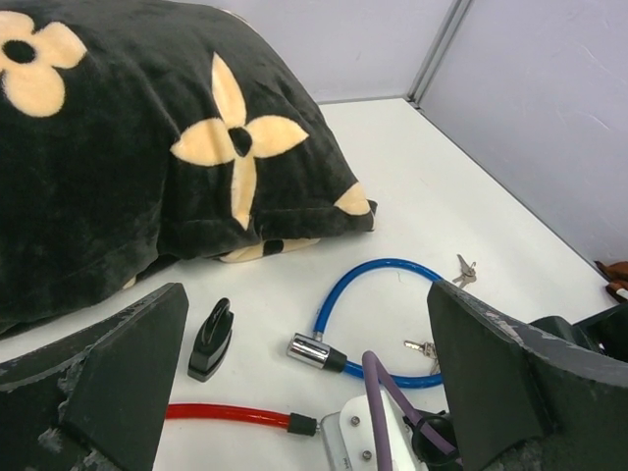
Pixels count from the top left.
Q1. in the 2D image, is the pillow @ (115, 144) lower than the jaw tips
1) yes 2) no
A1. 2

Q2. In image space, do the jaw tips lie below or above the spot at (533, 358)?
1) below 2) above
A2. 2

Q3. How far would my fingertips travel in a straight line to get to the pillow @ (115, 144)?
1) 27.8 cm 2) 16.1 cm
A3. 1

